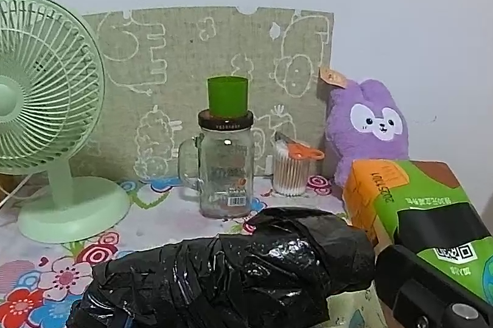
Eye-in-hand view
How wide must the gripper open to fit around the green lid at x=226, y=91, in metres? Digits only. 0.048
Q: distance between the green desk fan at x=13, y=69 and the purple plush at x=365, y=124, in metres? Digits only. 0.463
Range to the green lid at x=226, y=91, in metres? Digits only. 0.439
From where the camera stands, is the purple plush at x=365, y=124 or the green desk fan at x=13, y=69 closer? green desk fan
